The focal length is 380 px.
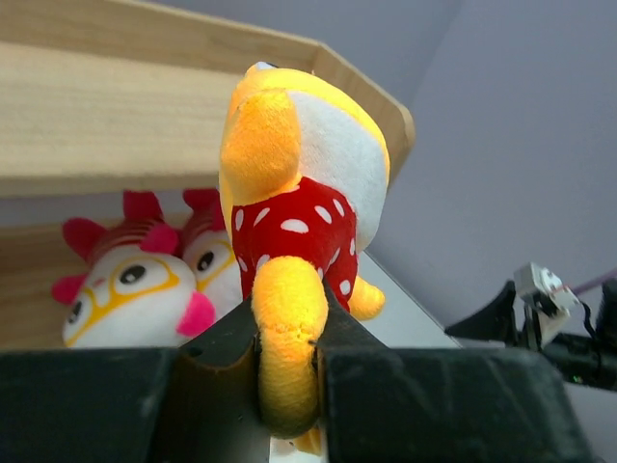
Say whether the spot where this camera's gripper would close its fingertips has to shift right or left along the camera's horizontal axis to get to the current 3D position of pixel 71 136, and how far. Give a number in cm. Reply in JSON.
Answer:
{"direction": "left", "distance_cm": 15.6}

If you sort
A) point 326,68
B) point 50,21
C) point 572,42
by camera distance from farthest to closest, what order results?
point 572,42
point 326,68
point 50,21

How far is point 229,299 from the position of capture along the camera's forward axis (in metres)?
0.353

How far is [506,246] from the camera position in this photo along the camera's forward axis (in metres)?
0.762

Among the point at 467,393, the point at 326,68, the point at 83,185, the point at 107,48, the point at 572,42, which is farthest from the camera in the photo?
the point at 572,42

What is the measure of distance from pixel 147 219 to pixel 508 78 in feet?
2.196

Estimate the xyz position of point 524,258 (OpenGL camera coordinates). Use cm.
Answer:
(42.4, -4.4, -74.3)

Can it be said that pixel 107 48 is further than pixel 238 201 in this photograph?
Yes

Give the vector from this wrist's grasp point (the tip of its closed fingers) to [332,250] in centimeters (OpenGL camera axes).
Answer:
(1.3, 1.2, 2.4)

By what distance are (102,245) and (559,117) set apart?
0.724 m

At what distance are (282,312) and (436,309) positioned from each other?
35.48 inches

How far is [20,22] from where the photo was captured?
12.06 inches

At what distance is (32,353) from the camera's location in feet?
0.111

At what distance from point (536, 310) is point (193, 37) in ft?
1.487

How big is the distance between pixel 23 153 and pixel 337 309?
230 millimetres

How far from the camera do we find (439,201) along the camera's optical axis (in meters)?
0.850

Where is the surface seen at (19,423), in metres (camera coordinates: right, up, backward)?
(-0.023, -0.015, -0.030)

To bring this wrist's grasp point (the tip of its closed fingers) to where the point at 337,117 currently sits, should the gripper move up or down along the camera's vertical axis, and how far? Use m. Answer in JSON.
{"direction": "up", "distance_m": 0.068}

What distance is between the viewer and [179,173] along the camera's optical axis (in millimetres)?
266

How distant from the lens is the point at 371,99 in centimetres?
40.0

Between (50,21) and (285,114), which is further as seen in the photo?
(50,21)

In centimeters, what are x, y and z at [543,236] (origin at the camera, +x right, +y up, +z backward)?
(44.0, 0.0, -70.9)

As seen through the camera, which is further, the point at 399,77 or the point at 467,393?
the point at 399,77

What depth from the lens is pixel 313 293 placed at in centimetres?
9.6

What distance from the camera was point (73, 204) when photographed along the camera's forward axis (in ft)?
1.570

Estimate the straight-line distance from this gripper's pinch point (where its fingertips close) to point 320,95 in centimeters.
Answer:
7.9

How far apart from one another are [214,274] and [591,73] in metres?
0.656
